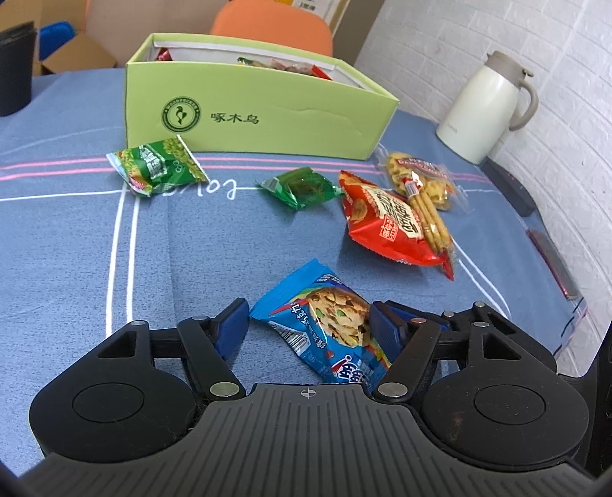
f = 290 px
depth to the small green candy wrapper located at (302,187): 22.4 cm
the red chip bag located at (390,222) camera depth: 20.5 cm
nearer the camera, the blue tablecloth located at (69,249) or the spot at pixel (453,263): The blue tablecloth located at (69,249)
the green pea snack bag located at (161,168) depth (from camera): 19.0 cm
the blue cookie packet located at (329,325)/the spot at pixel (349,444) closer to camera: The spot at pixel (349,444)
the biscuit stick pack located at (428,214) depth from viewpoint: 25.5 cm
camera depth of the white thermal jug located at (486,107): 45.8 cm
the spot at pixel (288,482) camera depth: 3.6 cm
